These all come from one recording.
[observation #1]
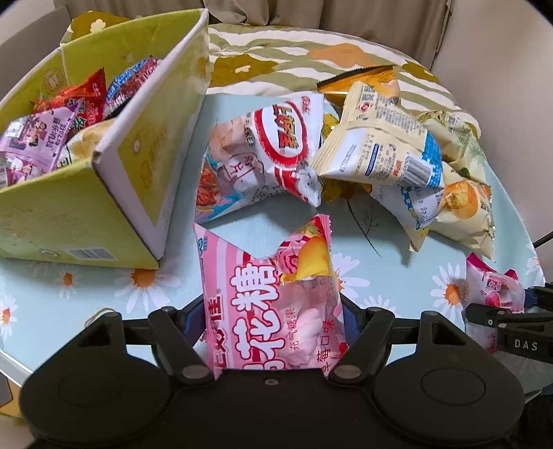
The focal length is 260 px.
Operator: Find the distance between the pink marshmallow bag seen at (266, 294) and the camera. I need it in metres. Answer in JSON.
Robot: {"value_m": 0.12}
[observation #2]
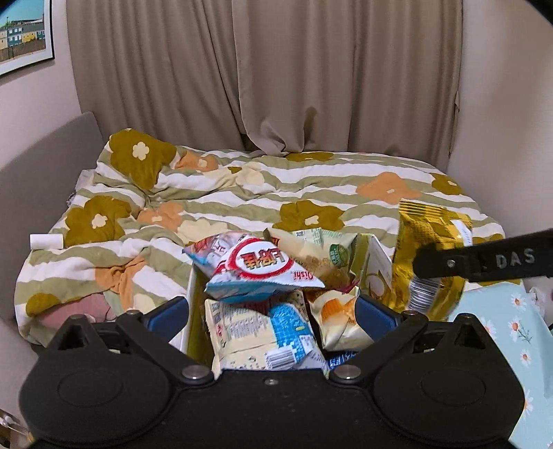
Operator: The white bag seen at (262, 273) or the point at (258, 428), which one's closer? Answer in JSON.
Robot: {"value": "point at (258, 428)"}
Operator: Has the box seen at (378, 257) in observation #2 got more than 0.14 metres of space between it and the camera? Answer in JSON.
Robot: {"value": true}
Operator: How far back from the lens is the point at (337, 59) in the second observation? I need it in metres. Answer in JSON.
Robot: {"value_m": 1.00}
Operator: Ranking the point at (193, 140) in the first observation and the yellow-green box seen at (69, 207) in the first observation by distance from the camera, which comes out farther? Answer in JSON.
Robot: {"value": "point at (193, 140) in the first observation"}
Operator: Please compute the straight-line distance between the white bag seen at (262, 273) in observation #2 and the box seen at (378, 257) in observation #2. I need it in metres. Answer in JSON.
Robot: {"value_m": 0.19}
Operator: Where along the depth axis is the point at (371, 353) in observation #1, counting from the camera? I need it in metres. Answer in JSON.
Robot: {"value_m": 0.07}
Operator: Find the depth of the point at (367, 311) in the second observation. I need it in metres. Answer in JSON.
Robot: {"value_m": 0.12}
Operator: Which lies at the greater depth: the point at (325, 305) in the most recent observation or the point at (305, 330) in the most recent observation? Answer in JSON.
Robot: {"value": "point at (325, 305) in the most recent observation"}
